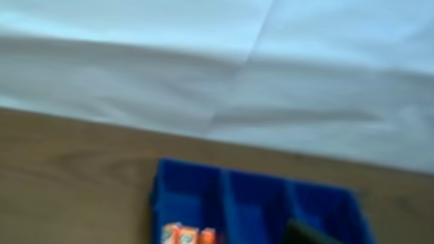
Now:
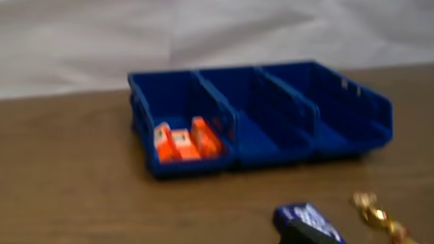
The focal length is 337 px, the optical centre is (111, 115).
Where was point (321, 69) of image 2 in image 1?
[351, 210]
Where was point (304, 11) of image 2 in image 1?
[371, 115]
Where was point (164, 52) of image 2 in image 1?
[208, 115]
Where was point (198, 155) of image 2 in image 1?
out of view
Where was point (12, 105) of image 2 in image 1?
[47, 127]
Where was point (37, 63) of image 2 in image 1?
[79, 96]
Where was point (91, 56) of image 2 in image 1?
[133, 102]
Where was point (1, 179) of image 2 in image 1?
[21, 236]
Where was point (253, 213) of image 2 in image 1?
out of view
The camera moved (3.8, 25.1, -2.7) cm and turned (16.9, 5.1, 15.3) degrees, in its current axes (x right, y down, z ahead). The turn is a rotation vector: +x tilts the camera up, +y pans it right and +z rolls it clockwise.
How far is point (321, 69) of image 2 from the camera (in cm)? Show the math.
In image 1: (351, 210)
Lens distortion: small
Corrected for the turn = (351, 210) rotated by (-16.9, -5.1, -15.3) degrees = (360, 249)
Shift in y = 249 - 69 = 180 px
Pixels from centre = 249 - 115 = 134 px
Depth = (focal length * move down - pixels from centre * move ahead) / shift = (337 * 25.1 - 134 * (-2.7)) / 180 = (8458.7 - (-361.8)) / 180 = 8820.5 / 180 = 49.0 cm
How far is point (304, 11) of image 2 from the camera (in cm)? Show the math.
In image 1: (371, 115)
Lens distortion: small
Corrected for the turn = (371, 115) rotated by (-16.9, -5.1, -15.3) degrees = (334, 150)
Shift in y = 150 - 11 = 139 px
Pixels from centre = 150 - 115 = 35 px
Depth = (focal length * move down - pixels from centre * move ahead) / shift = (337 * 25.1 - 35 * (-2.7)) / 139 = (8458.7 - (-94.5)) / 139 = 8553.2 / 139 = 61.5 cm
